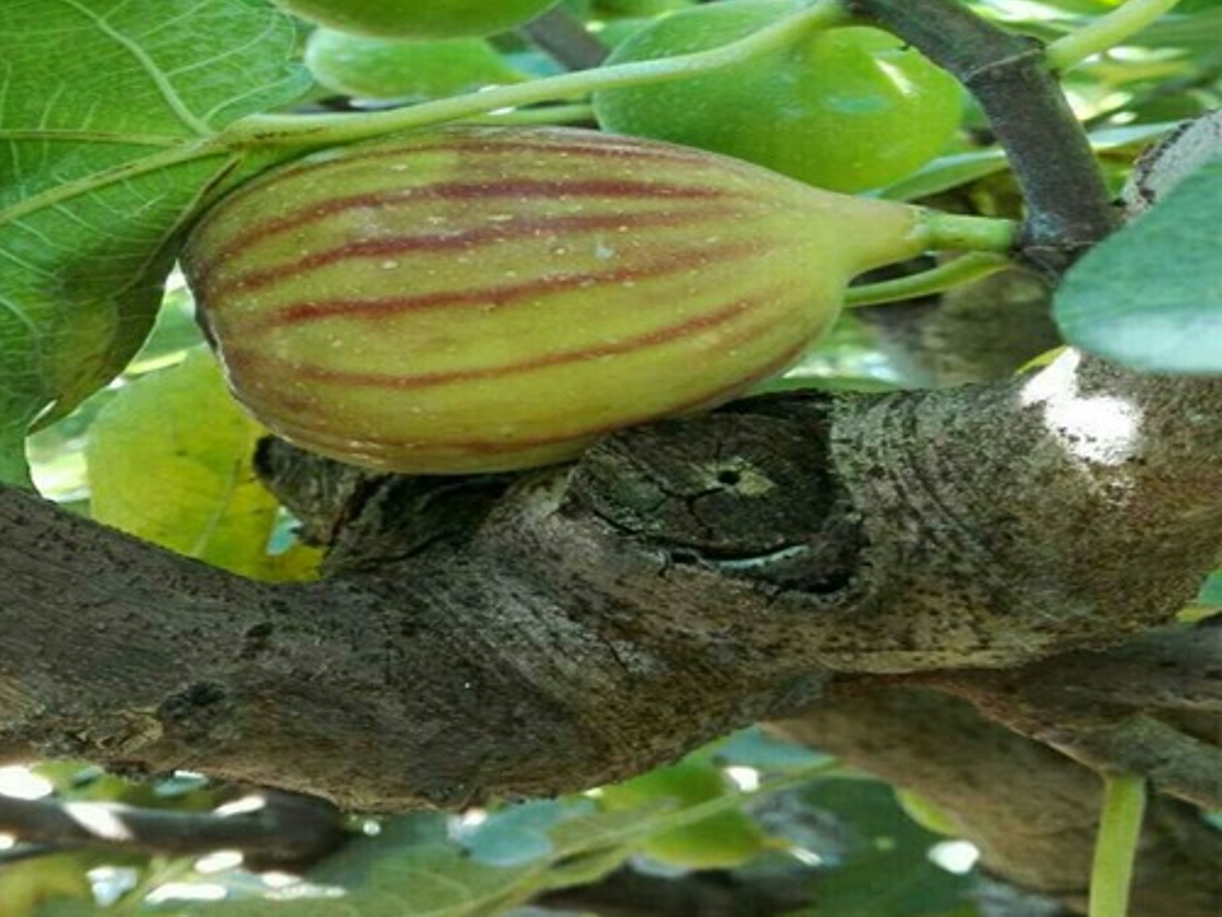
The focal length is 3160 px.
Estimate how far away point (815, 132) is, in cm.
33.2
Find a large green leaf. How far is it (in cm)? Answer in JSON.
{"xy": [52, 186], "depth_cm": 32.1}
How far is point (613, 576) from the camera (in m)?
0.315
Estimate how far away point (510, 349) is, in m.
0.297
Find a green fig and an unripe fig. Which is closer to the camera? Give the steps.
Green fig: pixel (789, 96), depth ≈ 33.0 cm
Unripe fig: pixel (520, 289), depth ≈ 29.7 cm
Comparison: 29.7 < 33.0
Answer: unripe fig
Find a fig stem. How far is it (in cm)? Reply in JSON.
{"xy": [535, 86], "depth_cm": 31.5}
